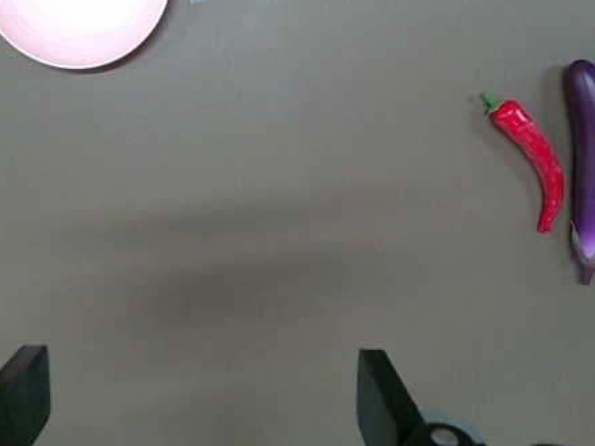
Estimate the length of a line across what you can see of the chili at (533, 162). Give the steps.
Real size ≈ 14.1 cm
Endpoints: (508, 100), (556, 215)
Size in pixels = √((556 − 508)² + (215 − 100)²) = 125 px
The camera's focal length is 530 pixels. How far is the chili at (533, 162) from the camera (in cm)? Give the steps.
Distance from the camera = focal length × real size ÷ size in pixels = 530 × 14.1 ÷ 125 = 59.8 cm
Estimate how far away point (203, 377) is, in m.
0.605
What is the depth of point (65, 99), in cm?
56.2
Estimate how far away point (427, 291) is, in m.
0.595
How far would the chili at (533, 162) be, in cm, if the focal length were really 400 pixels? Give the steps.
Distance from the camera = focal length × real size ÷ size in pixels = 400 × 14.1 ÷ 125 = 45.1 cm
